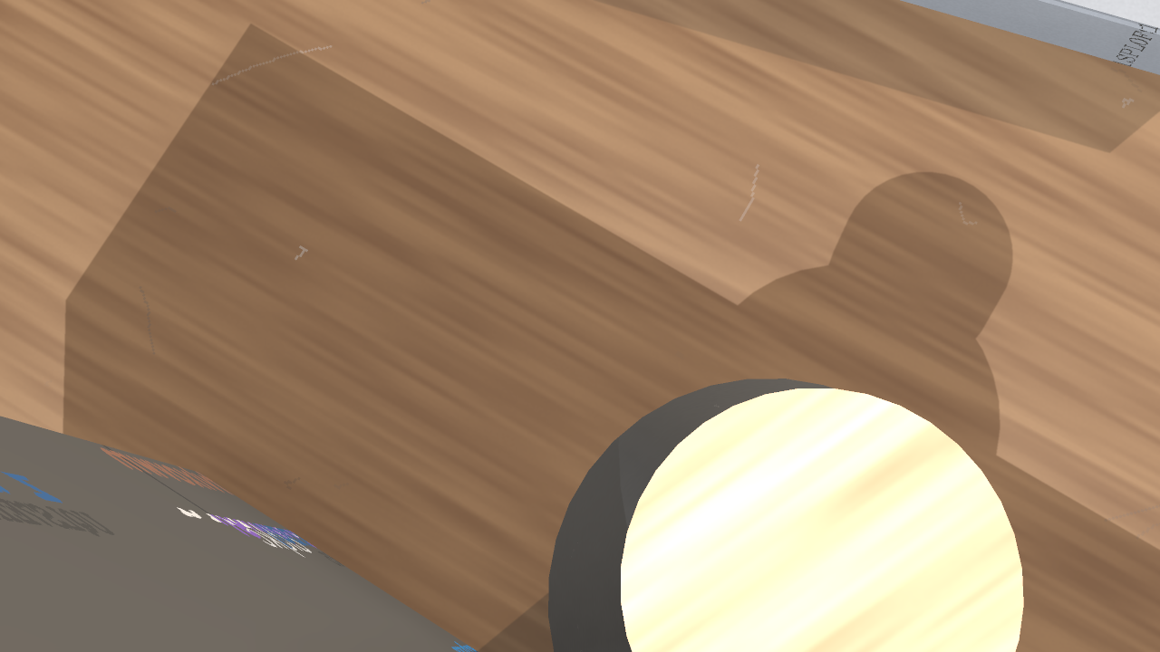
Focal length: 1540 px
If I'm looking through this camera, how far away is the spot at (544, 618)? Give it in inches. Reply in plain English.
About 13.6 inches from the camera.
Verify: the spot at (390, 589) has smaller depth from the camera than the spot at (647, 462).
No
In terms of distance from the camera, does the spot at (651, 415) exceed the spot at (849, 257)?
No
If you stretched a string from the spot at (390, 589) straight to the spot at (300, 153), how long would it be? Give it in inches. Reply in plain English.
~4.2 inches
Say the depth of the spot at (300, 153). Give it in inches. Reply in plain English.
That's 14.6 inches.
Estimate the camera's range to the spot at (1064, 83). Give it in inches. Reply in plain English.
About 14.1 inches from the camera.
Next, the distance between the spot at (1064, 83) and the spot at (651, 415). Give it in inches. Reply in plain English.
7.6 inches or so.
